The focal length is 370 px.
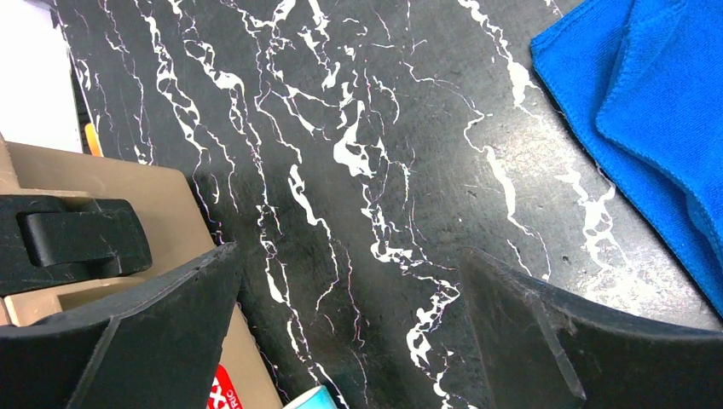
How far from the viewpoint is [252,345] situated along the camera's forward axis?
29.9 centimetres

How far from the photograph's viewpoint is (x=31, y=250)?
17.4 centimetres

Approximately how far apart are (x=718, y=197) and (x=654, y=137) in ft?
0.139

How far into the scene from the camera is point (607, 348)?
2.49 inches

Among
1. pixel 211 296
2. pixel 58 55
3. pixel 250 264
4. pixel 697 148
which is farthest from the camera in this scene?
pixel 58 55

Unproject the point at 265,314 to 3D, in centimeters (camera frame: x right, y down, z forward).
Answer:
(-7.6, 9.1, 31.4)

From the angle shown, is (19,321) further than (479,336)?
Yes

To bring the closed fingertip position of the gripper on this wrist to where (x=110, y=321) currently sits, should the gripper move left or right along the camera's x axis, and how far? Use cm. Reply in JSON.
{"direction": "left", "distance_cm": 4.6}

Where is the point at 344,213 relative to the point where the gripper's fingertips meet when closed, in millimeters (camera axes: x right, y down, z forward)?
(-5, -14, 135)

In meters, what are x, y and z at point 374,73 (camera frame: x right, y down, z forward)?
(0.015, -0.100, 0.274)

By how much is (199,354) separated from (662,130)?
24.9 cm

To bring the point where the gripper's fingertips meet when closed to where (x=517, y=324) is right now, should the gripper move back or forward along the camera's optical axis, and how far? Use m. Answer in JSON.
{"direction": "back", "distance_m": 0.051}

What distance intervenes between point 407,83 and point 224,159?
0.173 m

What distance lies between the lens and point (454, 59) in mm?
252

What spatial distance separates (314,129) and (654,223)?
23.1cm

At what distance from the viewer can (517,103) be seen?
0.238m

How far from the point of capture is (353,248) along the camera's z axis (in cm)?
28.3

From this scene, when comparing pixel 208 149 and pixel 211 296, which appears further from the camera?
pixel 208 149

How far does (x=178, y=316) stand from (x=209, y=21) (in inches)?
12.63

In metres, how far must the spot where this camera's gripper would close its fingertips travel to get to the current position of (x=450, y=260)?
0.127

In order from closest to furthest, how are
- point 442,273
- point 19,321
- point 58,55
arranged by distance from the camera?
1. point 19,321
2. point 442,273
3. point 58,55

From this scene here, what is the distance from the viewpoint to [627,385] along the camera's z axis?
59mm

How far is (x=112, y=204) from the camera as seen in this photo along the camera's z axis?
224 mm

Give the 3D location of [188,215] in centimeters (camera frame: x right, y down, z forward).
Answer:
(-14.0, 0.6, 31.0)

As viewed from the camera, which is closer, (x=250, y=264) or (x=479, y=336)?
(x=479, y=336)

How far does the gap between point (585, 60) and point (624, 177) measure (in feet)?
0.233

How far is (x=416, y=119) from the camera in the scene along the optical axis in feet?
0.862
